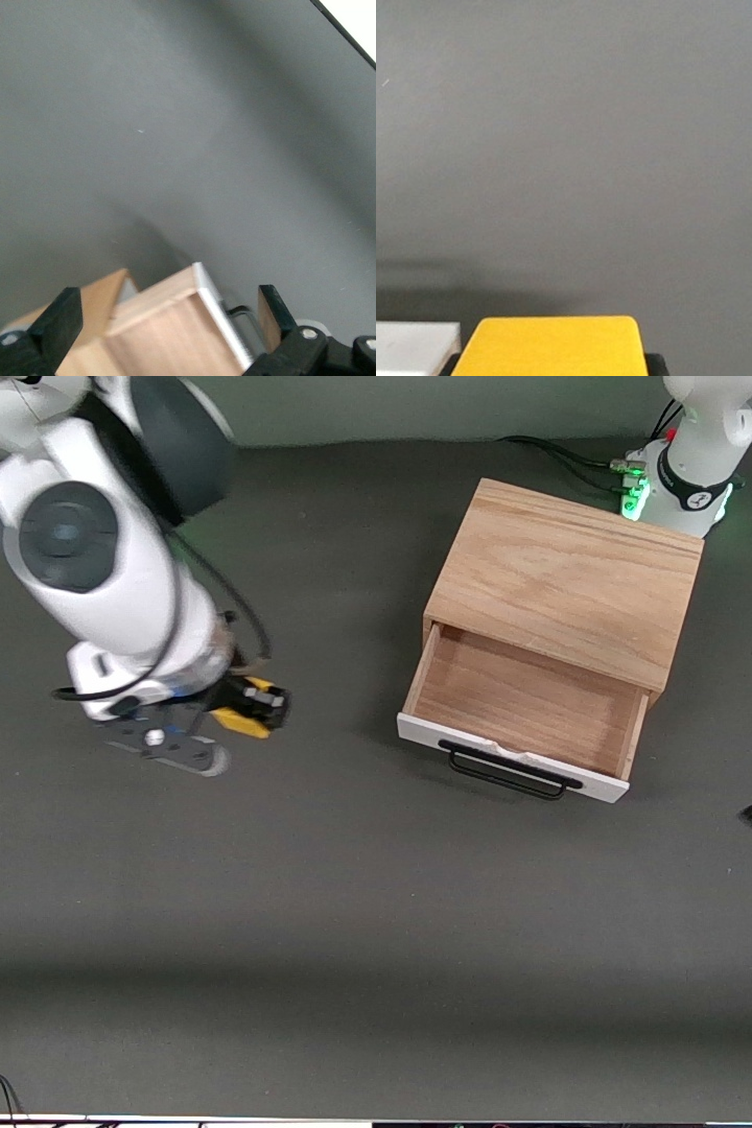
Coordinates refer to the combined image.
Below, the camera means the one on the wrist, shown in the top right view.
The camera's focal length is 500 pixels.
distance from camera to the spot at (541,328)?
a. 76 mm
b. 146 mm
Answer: b. 146 mm
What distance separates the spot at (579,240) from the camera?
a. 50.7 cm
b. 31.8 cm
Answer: a. 50.7 cm
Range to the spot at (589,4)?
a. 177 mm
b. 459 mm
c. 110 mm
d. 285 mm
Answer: b. 459 mm
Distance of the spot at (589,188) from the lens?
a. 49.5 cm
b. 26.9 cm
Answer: a. 49.5 cm
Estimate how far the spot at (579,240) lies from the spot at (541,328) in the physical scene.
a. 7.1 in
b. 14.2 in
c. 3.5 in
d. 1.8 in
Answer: b. 14.2 in
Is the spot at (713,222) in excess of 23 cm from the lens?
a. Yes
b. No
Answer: a. Yes
